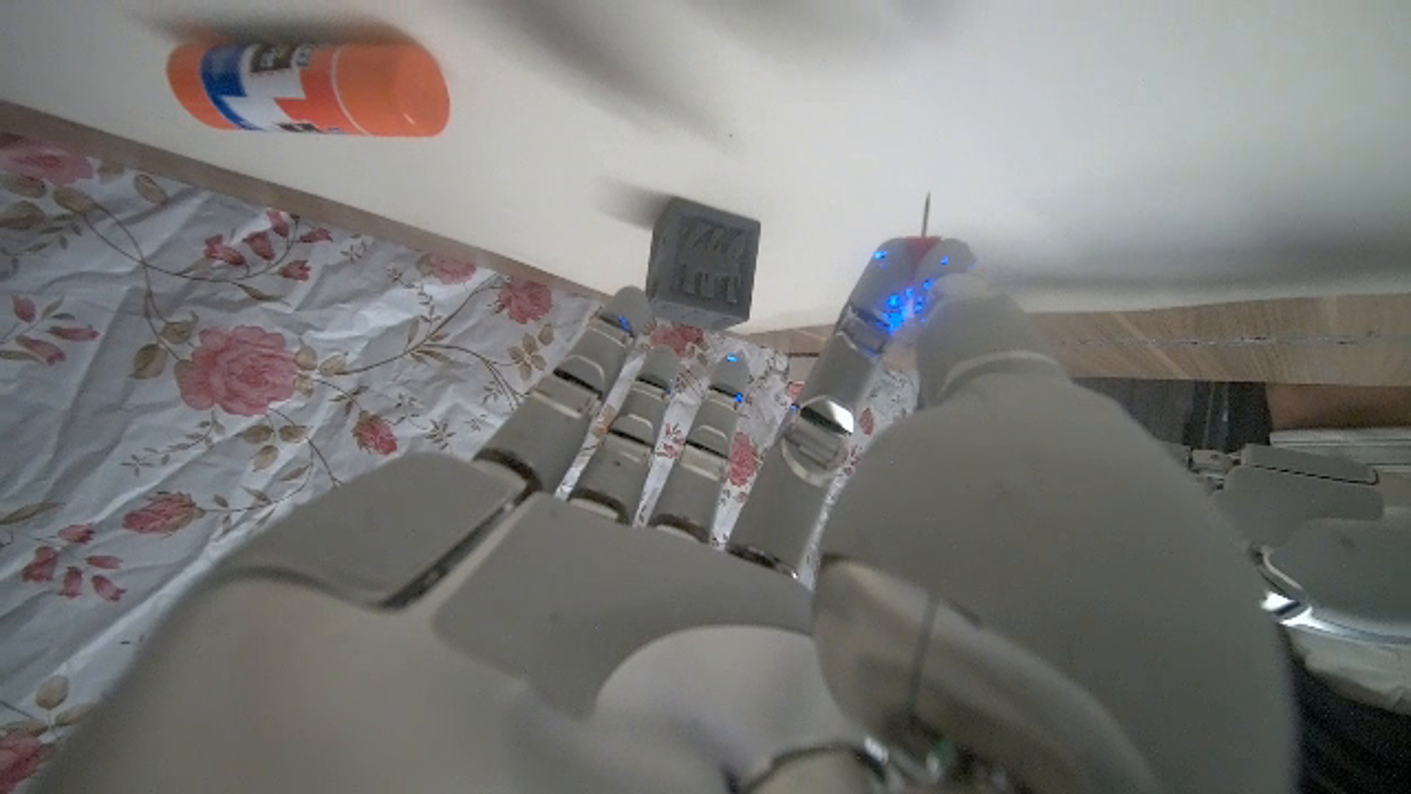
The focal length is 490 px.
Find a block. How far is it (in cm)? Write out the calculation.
Position in the image: (702, 239)
Edges: (651, 257), (752, 271)
Size in pixels = √((752 − 651)² + (271 − 257)²) = 102 px
Actual size ≈ 5.8 cm
Depth = focal length × actual size ÷ size in pixels = 490 × 5.8 ÷ 102 = 27.9 cm
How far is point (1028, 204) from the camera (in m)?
0.221
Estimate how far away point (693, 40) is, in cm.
15.4
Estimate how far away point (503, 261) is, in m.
0.511
